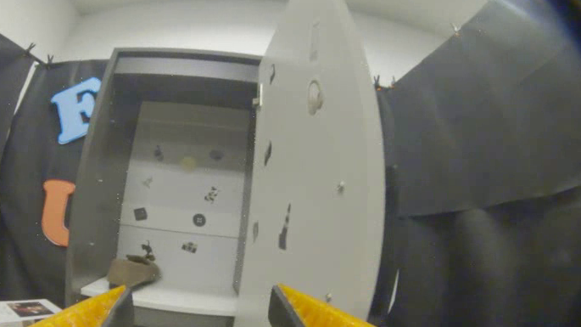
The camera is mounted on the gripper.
(1) Which one is less deep in the scene, the white shelf at (191,300) or point (241,75)?
Solution: The closer one is the white shelf at (191,300).
(2) Which is closer to where the photo was taken from, the shoe cabinet at (97,171) or point (89,304)?
Solution: Point (89,304) is closest.
(3) Range to point (397,160)?
Solution: 1239 mm, roughly.
(4) How far is point (397,160) to the shoe cabinet at (97,171)?
Solution: About 1183 mm, straight-line.
(5) What is the direct line distance between the white shelf at (191,300) and point (206,24)?
Solution: I get 1778 mm.
(6) How much extra distance from the camera does point (432,240) have compared with point (204,127)?
Solution: It's 141 mm farther away.
(7) How far are point (53,261) and point (432,240) from each other?
Solution: Roughly 1490 mm.
